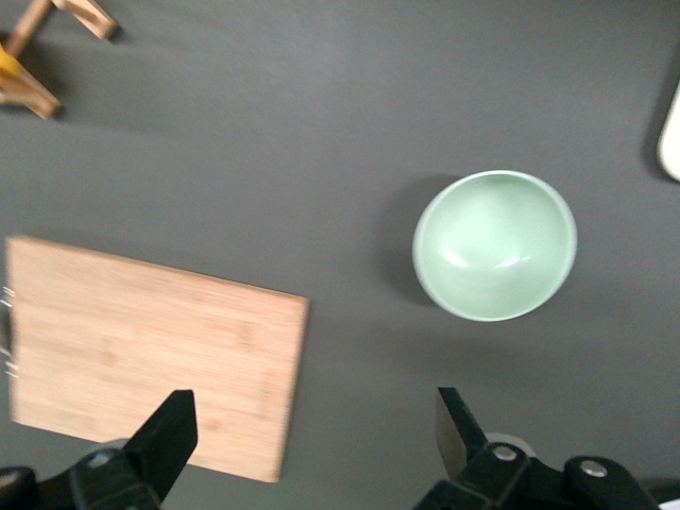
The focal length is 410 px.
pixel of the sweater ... not visible
pale green bowl in view ... yes
